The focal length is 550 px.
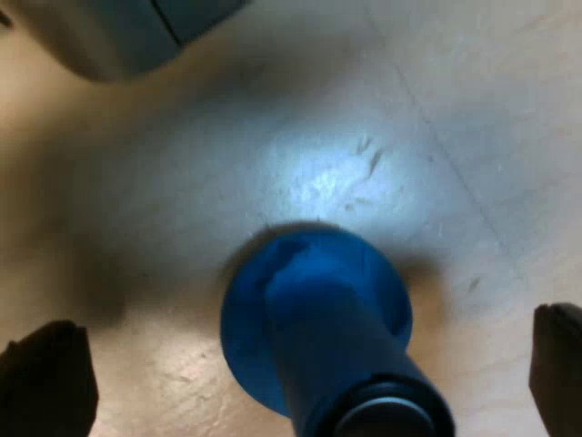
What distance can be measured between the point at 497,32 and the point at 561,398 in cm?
9.4

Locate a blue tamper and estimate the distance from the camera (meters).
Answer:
(314, 319), 0.117 meters

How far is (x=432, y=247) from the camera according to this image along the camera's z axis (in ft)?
0.51

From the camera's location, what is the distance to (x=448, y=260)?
0.16 m

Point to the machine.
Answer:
[109, 37]

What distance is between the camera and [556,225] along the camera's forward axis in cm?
16.1

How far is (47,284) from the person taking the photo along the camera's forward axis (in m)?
0.14

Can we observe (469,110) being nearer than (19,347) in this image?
No

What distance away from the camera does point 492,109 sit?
15.2 centimetres

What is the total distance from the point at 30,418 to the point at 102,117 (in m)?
0.07

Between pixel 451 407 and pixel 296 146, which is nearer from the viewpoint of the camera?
pixel 296 146

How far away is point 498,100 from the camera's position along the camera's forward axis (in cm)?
15.2

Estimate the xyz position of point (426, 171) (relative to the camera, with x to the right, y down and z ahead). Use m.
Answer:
(0.035, -0.017, 0.152)

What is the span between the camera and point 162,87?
0.451 feet

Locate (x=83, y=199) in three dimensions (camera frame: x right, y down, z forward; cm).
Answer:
(-5.4, -0.8, 14.0)

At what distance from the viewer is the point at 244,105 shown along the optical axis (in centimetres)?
14.1

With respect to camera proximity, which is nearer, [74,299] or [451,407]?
[74,299]

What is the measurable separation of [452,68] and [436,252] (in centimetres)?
5.0

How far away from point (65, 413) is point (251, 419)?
62 millimetres
